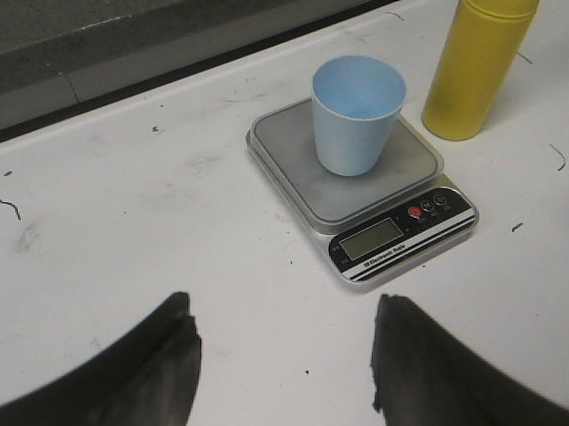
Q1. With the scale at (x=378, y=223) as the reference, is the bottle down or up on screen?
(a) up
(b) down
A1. (a)

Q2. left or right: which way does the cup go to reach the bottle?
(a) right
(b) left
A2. (a)

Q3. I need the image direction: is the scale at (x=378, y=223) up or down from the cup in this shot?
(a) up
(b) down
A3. (b)

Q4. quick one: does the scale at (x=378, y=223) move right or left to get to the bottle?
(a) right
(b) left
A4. (a)

